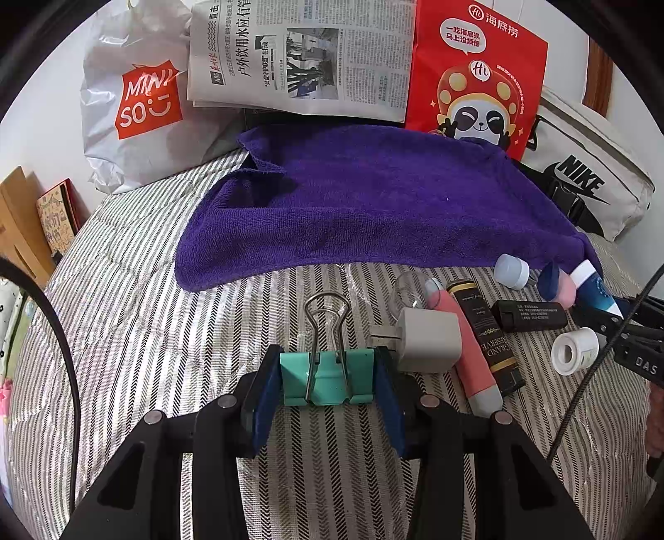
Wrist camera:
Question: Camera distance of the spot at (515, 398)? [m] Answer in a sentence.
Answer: The z-distance from the camera to the spot at (515, 398) is 0.106 metres.

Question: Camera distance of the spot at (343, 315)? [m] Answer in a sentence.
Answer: The z-distance from the camera to the spot at (343, 315) is 0.140 metres.

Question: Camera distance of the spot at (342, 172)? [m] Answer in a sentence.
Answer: The z-distance from the camera to the spot at (342, 172) is 0.242 metres.

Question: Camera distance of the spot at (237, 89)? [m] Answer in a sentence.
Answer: The z-distance from the camera to the spot at (237, 89) is 0.174 metres.

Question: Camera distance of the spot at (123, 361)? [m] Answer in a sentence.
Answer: The z-distance from the camera to the spot at (123, 361) is 0.114 metres.

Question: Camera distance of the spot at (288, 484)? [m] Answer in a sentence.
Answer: The z-distance from the camera to the spot at (288, 484) is 0.085 metres.

